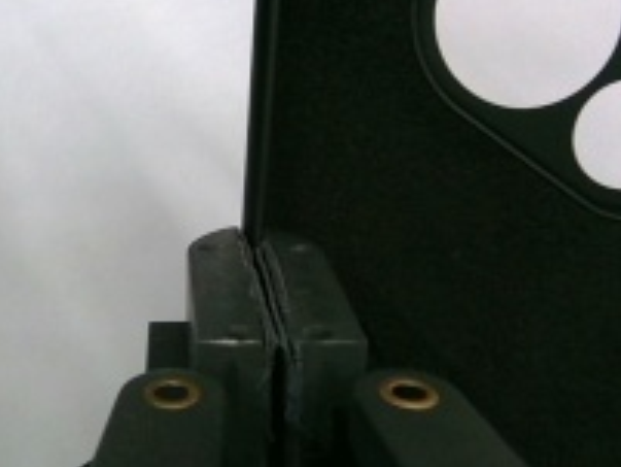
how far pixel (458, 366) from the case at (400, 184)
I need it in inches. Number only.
1.4
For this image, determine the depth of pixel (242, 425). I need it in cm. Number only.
7.7
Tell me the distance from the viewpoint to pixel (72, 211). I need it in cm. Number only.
20.4
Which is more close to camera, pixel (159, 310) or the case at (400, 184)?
case at (400, 184)
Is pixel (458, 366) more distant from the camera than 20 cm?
no
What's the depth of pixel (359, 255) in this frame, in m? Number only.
0.119
